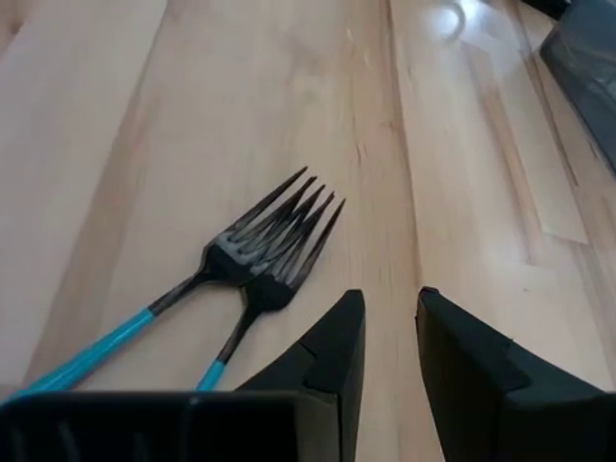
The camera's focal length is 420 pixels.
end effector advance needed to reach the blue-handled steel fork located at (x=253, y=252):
0.052 m
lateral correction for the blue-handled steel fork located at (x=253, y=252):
left: 0.051 m
